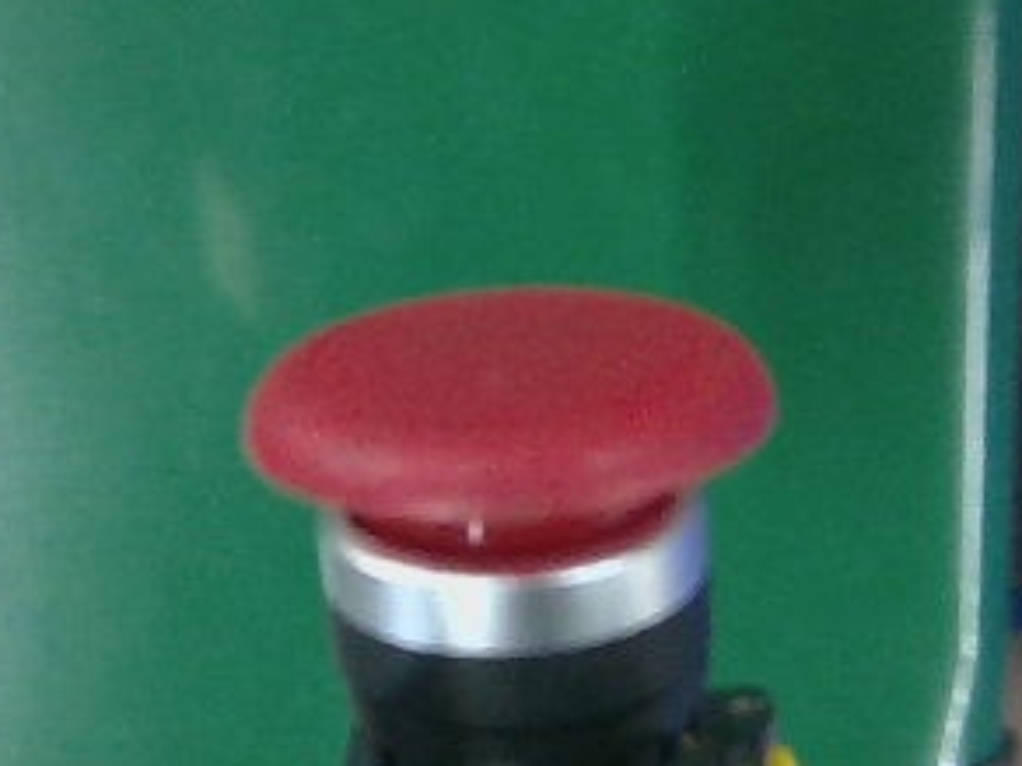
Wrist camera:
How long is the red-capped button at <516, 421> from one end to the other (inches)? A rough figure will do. 2 inches
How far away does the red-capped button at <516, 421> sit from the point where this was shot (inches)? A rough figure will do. 6 inches
